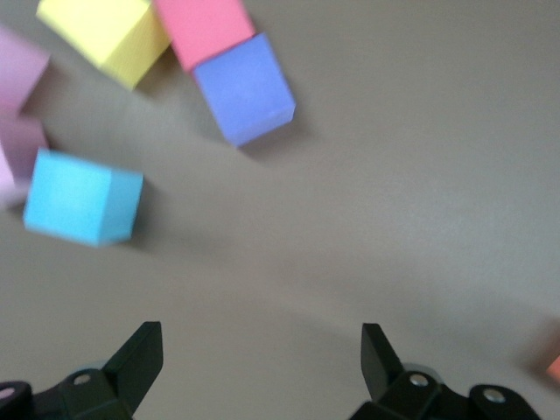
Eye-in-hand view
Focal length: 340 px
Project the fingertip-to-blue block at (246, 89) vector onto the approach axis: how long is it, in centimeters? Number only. 10.9
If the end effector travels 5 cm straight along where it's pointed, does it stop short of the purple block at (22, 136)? yes
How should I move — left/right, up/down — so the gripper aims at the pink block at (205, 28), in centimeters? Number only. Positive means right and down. (-4.9, -19.4)
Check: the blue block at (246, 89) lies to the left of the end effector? yes
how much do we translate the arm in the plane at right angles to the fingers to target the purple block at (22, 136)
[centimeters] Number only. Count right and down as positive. (-21.4, -11.8)
